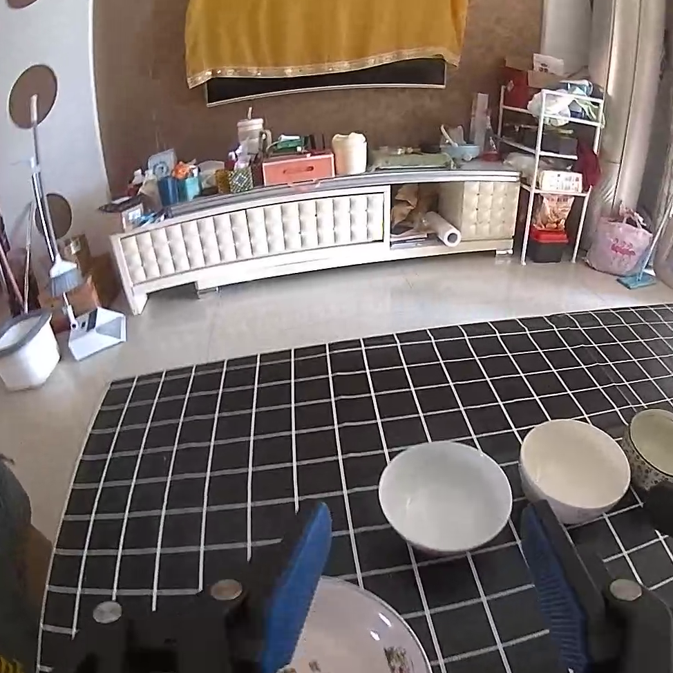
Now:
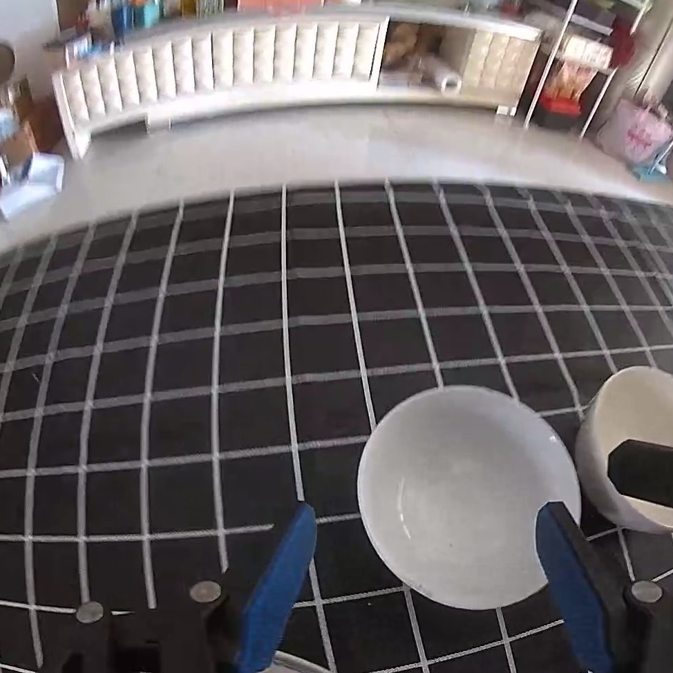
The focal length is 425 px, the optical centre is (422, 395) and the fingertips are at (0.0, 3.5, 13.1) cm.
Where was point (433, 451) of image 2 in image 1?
[425, 481]
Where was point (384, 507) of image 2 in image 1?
[396, 510]
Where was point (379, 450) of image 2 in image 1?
[391, 480]
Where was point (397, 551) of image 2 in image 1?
[404, 531]
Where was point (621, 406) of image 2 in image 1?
[542, 443]
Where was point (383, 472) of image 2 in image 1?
[395, 494]
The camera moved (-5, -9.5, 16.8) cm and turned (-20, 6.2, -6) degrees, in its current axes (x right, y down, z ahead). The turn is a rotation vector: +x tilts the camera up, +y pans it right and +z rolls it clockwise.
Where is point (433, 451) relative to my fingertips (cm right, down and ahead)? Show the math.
Same point in image 1: (425, 481)
Lens distortion: small
With the camera's turn undone = (425, 481) rotated by (20, -6.2, 6) degrees = (377, 329)
Shift in y = 329 - 451 = -122 px
Pixels from centre = 329 - 395 = -66 px
Depth = (focal length · move down - pixels from centre · move ahead) / shift = (425 · (-9.5) - (-66) · 16.8) / (-122) = (-4037.5 - (-1108.8)) / (-122) = -2928.7 / (-122) = 24.0 cm
Right of the camera = (x - centre x) · depth / focal length = (433 - 422) · 24.0 / 425 = 0.6 cm
Down from the camera = (y - centre y) · depth / focal length = (451 - 395) · 24.0 / 425 = 3.2 cm
From the fingertips = (right, down, depth) - fingertips = (0.6, 3.2, 24.0) - (0.0, 3.5, 13.1) = (0.6, -0.3, 10.9) cm
Between the fingers? no
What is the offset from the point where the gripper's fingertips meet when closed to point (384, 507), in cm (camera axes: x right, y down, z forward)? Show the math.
Same point in image 1: (396, 510)
Lens distortion: small
With the camera's turn undone = (396, 510) rotated by (20, -6.2, 6) degrees = (346, 354)
Shift in y = 354 - 507 = -153 px
Pixels from centre = 354 - 395 = -41 px
Depth = (focal length · move down - pixels from centre · move ahead) / shift = (425 · (-9.5) - (-41) · 16.8) / (-153) = (-4037.5 - (-688.8)) / (-153) = -3348.7 / (-153) = 21.9 cm
Right of the camera = (x - centre x) · depth / focal length = (384 - 422) · 21.9 / 425 = -2.0 cm
Down from the camera = (y - centre y) · depth / focal length = (507 - 395) · 21.9 / 425 = 5.8 cm
From the fingertips = (right, down, depth) - fingertips = (-2.0, 5.8, 21.9) - (0.0, 3.5, 13.1) = (-2.0, 2.3, 8.8) cm
Between the fingers? no
